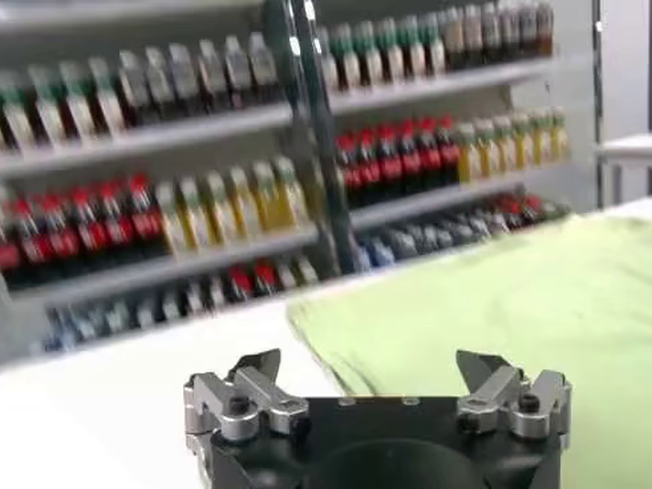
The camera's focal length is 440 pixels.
Estimate the true distance between the spot at pixel (542, 311) and the spot at pixel (45, 456).
Answer: Approx. 41.6 cm
Identify the one closer to the camera: the spot at pixel (360, 318) or the spot at pixel (72, 47).
Answer: The spot at pixel (360, 318)
In terms of distance from the camera, does the spot at pixel (45, 456) exceed the spot at pixel (592, 435)?
Answer: Yes
Which is nearer in depth, the spot at pixel (640, 85) or the spot at pixel (542, 311)?
Answer: The spot at pixel (542, 311)
How much is the distance from the spot at pixel (72, 47) to the spot at pixel (592, 435)?
Answer: Approx. 128.0 cm
